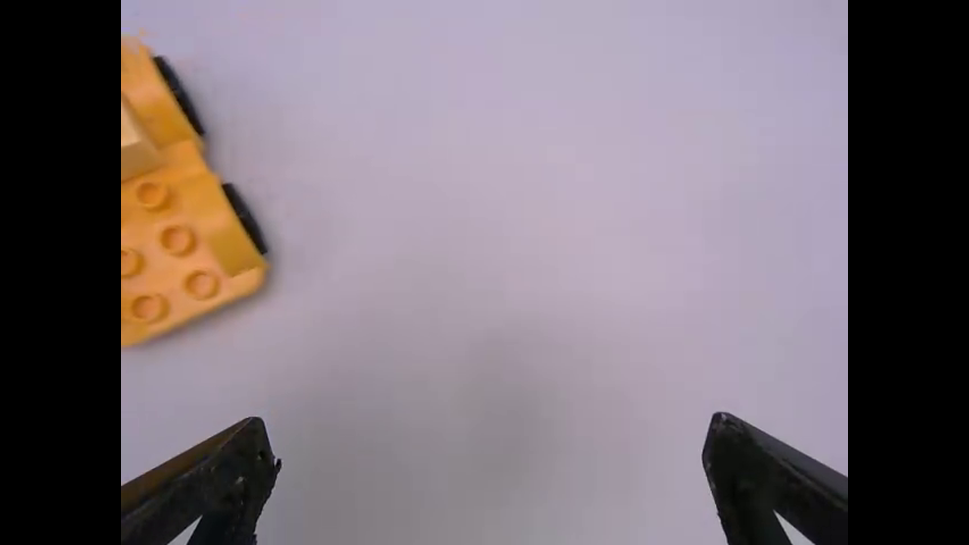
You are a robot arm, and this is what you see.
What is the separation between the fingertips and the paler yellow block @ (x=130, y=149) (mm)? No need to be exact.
128
